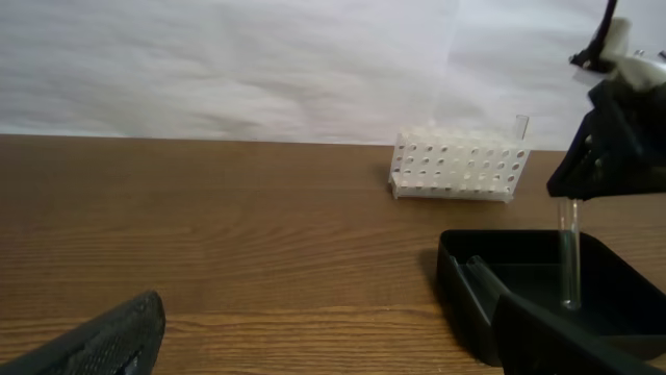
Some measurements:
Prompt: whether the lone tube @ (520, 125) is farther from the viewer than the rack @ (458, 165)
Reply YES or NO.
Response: YES

